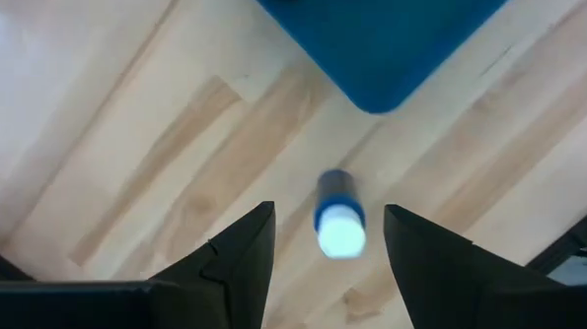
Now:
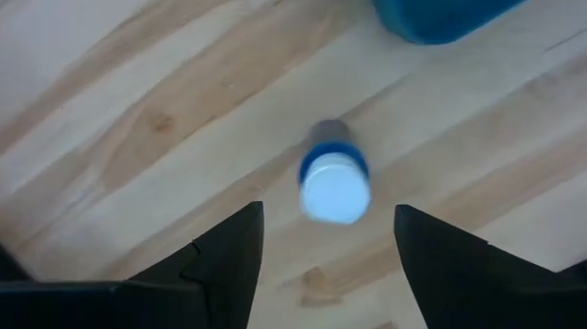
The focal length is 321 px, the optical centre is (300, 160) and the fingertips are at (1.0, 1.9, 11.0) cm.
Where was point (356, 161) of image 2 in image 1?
[353, 208]
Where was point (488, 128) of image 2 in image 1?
[456, 143]
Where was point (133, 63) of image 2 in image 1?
[172, 165]
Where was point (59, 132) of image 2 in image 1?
[127, 233]
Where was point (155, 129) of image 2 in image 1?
[198, 213]
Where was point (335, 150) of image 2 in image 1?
[335, 201]
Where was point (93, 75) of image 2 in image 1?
[145, 183]
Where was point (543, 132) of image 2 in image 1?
[500, 135]
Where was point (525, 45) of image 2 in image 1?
[462, 77]
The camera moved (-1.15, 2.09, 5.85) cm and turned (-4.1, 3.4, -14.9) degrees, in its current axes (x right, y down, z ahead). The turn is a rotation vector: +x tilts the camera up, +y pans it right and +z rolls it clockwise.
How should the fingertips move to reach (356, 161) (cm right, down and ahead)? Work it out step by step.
In image 1: (353, 208)
Lens distortion: small
With the camera's turn undone = (353, 208) rotated by (4.1, -3.4, 14.9) degrees = (322, 194)
Disparity in x = 322 - 356 = -34 px
Pixels from centre = 322 - 300 = 22 px
Depth = (focal length * move right - pixels from centre * move ahead) / disparity = (321 * (-1.15) - 22 * 5.85) / (-34) = (-369.15 - 128.7) / (-34) = -497.85 / (-34) = 14.6 cm
Right of the camera = (x - centre x) * depth / focal length = (356 - 300) * 14.6 / 321 = 2.5 cm
Down from the camera = (y - centre y) * depth / focal length = (161 - 160) * 14.6 / 321 = 0.0 cm
Offset = (right, down, depth) - fingertips = (2.5, 0.0, 14.6) - (1.0, 1.9, 11.0) = (1.5, -1.9, 3.6) cm
Would the fingertips close on that exact spot? no
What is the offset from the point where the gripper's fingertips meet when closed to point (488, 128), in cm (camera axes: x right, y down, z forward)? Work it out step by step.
In image 1: (456, 143)
Lens distortion: small
With the camera's turn undone = (456, 143) rotated by (4.1, -3.4, 14.9) degrees = (436, 158)
Disparity in x = 436 - 488 = -52 px
Pixels from centre = 436 - 300 = 136 px
Depth = (focal length * move right - pixels from centre * move ahead) / disparity = (321 * (-1.15) - 136 * 5.85) / (-52) = (-369.15 - 795.6) / (-52) = -1164.75 / (-52) = 22.4 cm
Right of the camera: about 13.3 cm
Down from the camera: about -2.3 cm
Offset = (right, down, depth) - fingertips = (13.3, -2.3, 22.4) - (1.0, 1.9, 11.0) = (12.3, -4.2, 11.4) cm
Would the fingertips close on that exact spot? no
